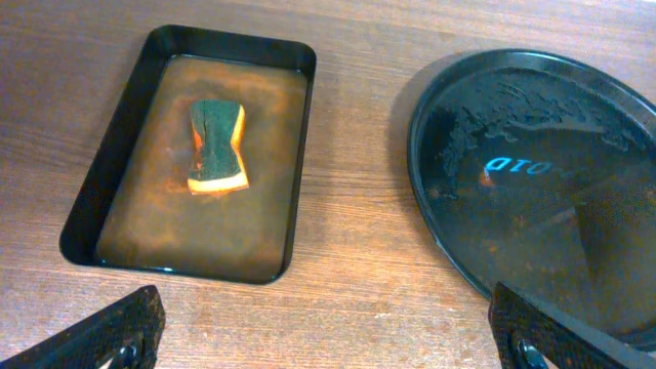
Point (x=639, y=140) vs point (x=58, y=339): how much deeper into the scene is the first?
35.8 centimeters

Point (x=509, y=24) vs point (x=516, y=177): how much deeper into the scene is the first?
11.8 centimeters

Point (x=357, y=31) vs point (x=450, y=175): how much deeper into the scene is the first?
8.5 centimeters

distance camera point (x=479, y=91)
42.6 centimeters

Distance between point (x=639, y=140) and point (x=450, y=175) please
27.1 centimeters

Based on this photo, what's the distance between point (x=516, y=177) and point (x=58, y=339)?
41.5 centimeters

